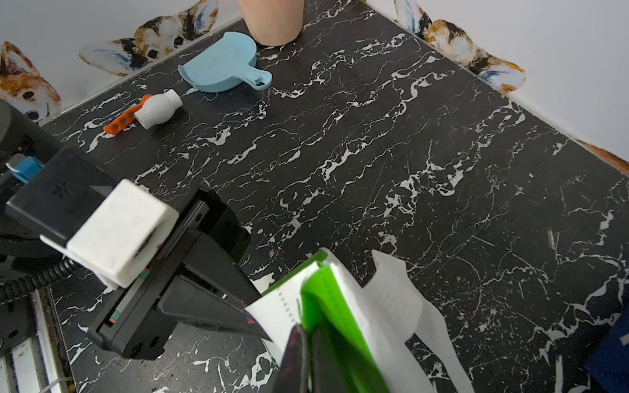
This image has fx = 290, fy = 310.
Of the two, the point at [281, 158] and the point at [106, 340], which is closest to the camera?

The point at [106, 340]

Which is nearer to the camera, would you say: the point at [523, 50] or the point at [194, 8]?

The point at [523, 50]

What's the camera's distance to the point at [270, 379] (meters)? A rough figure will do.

0.33 meters

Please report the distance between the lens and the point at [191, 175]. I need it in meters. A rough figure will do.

0.45 meters

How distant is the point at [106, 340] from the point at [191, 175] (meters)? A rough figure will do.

0.31 meters

